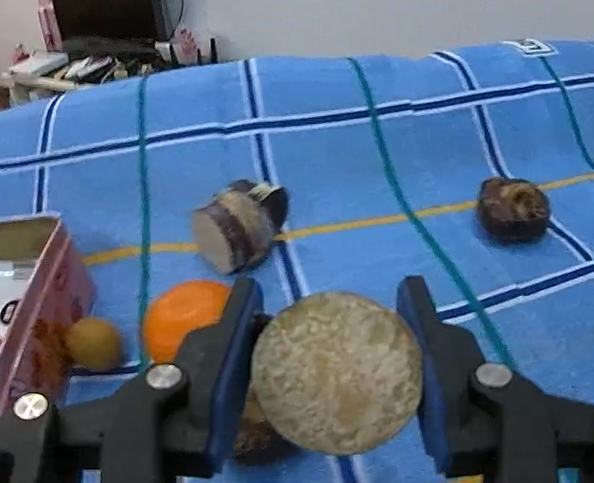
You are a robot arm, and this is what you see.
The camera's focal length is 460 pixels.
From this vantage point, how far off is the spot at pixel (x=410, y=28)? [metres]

It's about 1.176m away.

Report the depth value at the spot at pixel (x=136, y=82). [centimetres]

Estimated at 30.7cm.

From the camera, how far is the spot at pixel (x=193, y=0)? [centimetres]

I'd say 149.7cm.

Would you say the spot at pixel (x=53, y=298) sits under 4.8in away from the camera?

Nope

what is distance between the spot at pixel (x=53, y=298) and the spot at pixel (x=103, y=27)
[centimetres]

Estimated: 185.7cm.

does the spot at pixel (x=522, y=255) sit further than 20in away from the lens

Nope

